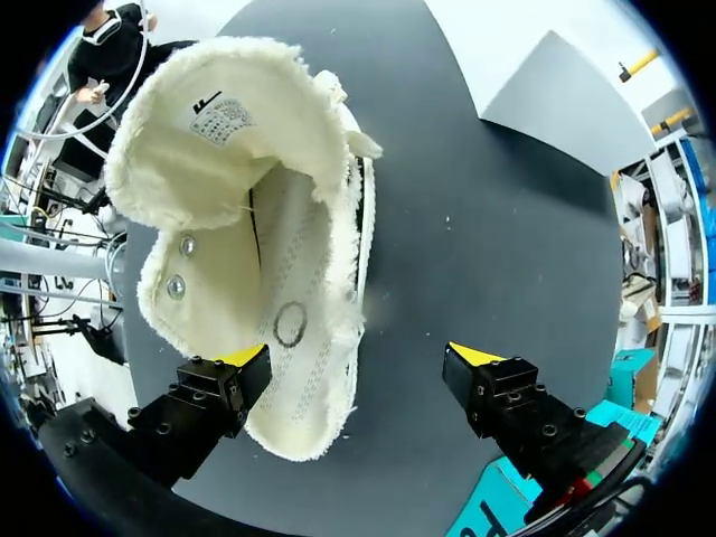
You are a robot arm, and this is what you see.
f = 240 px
From the camera, how far is the surface at (432,370) (cm)?
Approximately 17.0 centimetres.
how far away is the surface at (299,331) from the camera in this shot
Report lengths in cm.
It's about 15.5 centimetres away.
Which object has the greater depth, the surface at (430,298) or the surface at (245,267)?
The more distant is the surface at (430,298).
If I drew a straight line from the surface at (501,310) to the surface at (514,213), how long would it be (cm)?
Just about 9.2 centimetres.
For this image, determine the depth of the surface at (514,213). Report lengths in cm.
The depth is 18.5 centimetres.
I need to know if the surface at (459,406) is closer than 30 centimetres to the camera.
yes
What's the z-distance of the surface at (501,310) from the camera (cm)?
17.7 centimetres, roughly.
What is the true 3D distance from the surface at (432,370) to the surface at (459,406) (cm)?
That's roughly 5.0 centimetres.
